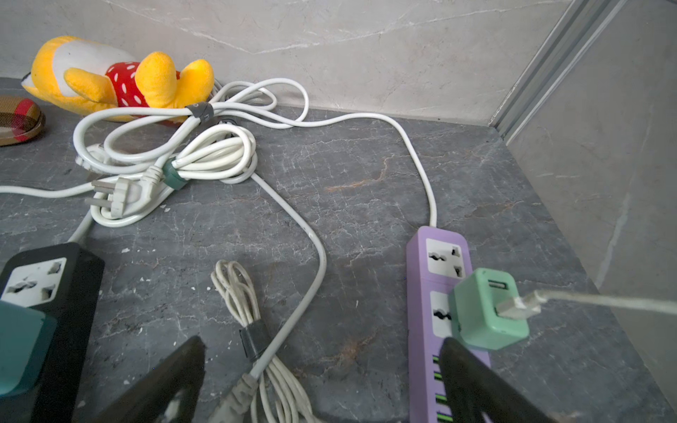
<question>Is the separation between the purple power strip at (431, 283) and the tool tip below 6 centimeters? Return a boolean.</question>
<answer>false</answer>
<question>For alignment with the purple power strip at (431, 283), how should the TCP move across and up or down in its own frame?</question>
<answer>9.0 centimeters to the right, 5.5 centimeters down</answer>
